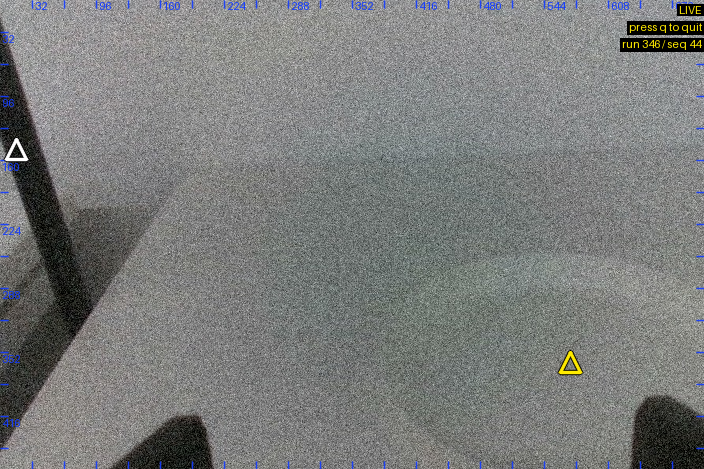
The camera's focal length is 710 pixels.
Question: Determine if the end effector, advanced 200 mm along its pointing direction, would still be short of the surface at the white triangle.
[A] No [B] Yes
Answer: [B] Yes

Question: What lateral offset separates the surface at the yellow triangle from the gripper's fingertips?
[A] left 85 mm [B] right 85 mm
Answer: [B] right 85 mm

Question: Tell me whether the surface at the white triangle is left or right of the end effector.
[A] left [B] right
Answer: [A] left

